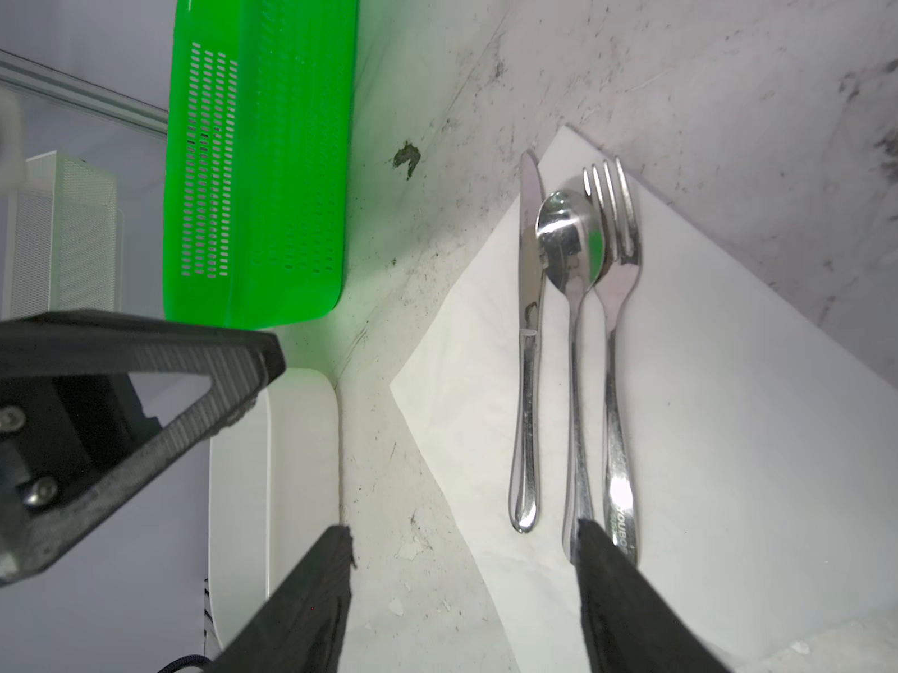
If this photo were printed on thin paper and viewed from the front, which side would the green basket located at (x=264, y=57) be on, right or left?
left
With the camera turning leftward, would whatever is at the centre of the current view leave the shot earlier or later than the green basket located at (x=264, y=57)?
earlier
